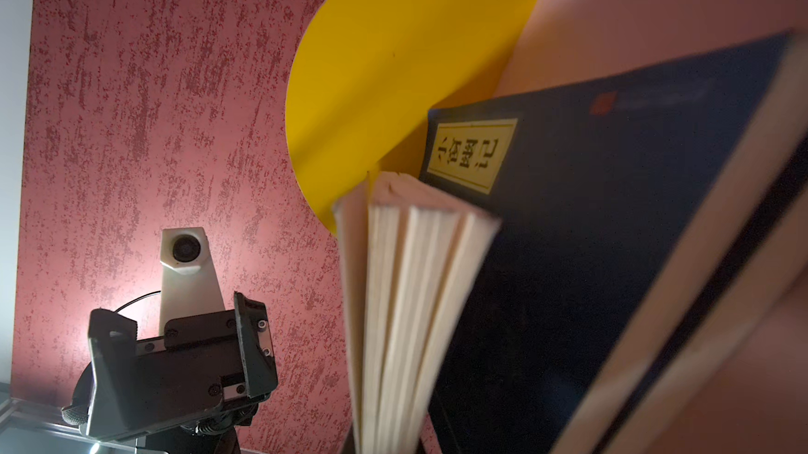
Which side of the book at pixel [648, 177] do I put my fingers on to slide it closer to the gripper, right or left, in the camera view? right
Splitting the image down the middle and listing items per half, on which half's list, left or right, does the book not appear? left
